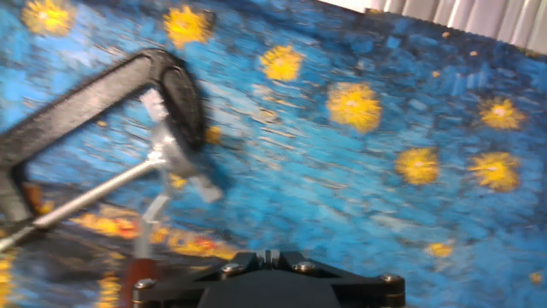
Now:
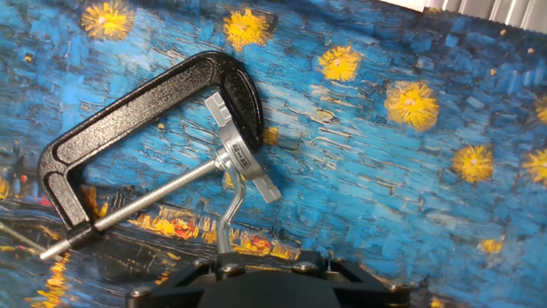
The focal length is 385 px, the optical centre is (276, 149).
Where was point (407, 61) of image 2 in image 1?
[347, 62]
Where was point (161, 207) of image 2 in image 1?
[103, 206]
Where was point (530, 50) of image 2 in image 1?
[473, 53]
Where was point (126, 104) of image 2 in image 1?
[66, 101]
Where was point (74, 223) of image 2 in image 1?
[18, 220]
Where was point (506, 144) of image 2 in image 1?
[450, 146]
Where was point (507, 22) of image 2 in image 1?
[449, 24]
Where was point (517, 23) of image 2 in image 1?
[461, 25]
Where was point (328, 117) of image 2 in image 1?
[271, 117]
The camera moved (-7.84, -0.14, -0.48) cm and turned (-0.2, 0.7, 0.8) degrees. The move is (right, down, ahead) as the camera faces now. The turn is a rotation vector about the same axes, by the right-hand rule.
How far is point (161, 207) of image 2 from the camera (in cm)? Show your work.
In image 1: (103, 206)
Lens distortion: small
Corrected for the turn = (103, 206) rotated by (0.2, -0.7, -0.8) degrees = (98, 207)
Parallax in x = 98 - 161 = -63 px
Pixels from centre = 98 - 276 = -178 px
Depth = (focal length * move right - pixels from centre * move ahead) / parallax = (385 * (-7.84) - (-178) * (-0.48)) / (-63) = (-3018.4 - 85.44) / (-63) = -3103.84 / (-63) = 49.3 cm
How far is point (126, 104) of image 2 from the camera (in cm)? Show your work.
In image 1: (66, 101)
Lens distortion: small
Corrected for the turn = (66, 101) rotated by (0.2, -0.7, -0.8) degrees = (59, 102)
Parallax in x = 59 - 126 = -67 px
Pixels from centre = 59 - 276 = -217 px
Depth = (focal length * move right - pixels from centre * move ahead) / parallax = (385 * (-7.84) - (-217) * (-0.48)) / (-67) = (-3018.4 - 104.16) / (-67) = -3122.56 / (-67) = 46.6 cm
